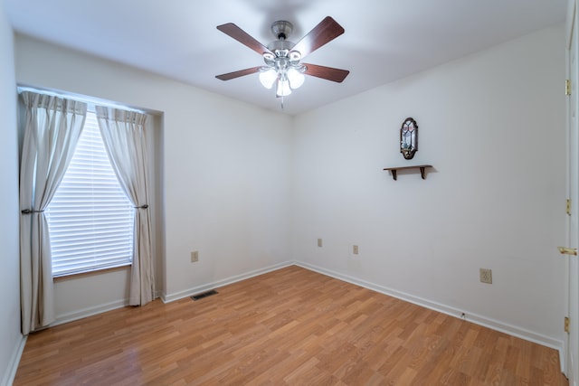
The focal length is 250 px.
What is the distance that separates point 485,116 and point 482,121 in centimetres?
5

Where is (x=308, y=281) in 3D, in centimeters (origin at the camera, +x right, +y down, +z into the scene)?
(24, 117, 325)

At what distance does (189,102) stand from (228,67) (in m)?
0.75

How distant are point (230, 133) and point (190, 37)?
4.48ft

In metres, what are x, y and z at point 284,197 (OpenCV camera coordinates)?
(-0.08, 0.07, 3.93)

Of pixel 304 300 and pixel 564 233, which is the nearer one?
pixel 564 233

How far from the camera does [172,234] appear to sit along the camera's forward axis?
274cm

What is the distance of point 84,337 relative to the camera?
204 cm

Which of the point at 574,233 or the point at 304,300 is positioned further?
the point at 304,300

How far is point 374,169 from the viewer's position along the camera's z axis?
2.97 m

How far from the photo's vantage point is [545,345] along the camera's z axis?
188cm

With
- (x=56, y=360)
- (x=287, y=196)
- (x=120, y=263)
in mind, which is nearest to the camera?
(x=56, y=360)

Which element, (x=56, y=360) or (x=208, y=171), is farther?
(x=208, y=171)

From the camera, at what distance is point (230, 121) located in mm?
3248

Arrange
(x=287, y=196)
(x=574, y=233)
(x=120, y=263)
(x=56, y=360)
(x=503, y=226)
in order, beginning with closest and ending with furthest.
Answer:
1. (x=574, y=233)
2. (x=56, y=360)
3. (x=503, y=226)
4. (x=120, y=263)
5. (x=287, y=196)

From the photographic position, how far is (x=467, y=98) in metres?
2.27

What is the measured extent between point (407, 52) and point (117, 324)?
3.59m

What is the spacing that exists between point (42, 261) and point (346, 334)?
104 inches

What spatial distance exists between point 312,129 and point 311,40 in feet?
7.14

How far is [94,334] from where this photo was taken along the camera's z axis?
6.85 feet

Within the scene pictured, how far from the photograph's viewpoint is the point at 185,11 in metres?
1.69

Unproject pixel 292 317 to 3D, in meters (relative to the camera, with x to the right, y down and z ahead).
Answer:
(0.03, 1.19, 2.35)

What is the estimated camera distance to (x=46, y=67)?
205cm
